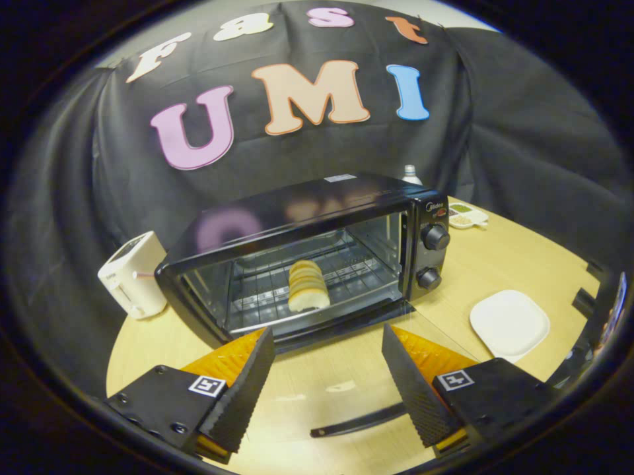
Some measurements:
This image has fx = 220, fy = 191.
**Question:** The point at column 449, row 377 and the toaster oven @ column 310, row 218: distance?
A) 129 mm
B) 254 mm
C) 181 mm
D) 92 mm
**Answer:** C) 181 mm

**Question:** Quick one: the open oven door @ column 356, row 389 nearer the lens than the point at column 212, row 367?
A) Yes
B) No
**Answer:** B) No

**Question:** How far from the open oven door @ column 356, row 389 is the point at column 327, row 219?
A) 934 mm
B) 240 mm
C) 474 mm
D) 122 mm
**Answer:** B) 240 mm

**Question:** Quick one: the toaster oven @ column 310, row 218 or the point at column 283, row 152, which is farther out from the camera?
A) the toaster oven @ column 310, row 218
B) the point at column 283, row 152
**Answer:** B) the point at column 283, row 152

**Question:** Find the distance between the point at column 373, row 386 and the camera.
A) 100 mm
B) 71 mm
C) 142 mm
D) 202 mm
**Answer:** D) 202 mm

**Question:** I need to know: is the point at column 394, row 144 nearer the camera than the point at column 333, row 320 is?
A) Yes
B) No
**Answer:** B) No

